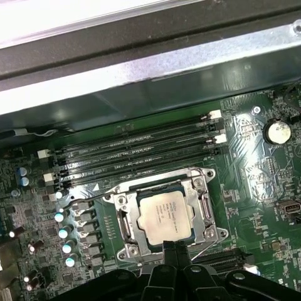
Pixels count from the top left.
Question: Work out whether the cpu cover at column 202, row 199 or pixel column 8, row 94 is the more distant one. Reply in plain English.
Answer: Farther: the cpu cover at column 202, row 199

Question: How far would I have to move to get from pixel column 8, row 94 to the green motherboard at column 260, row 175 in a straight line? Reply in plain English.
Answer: Somewhere around 20.4 centimeters.

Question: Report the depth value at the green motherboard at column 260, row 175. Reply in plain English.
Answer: It's about 21.8 centimeters away.

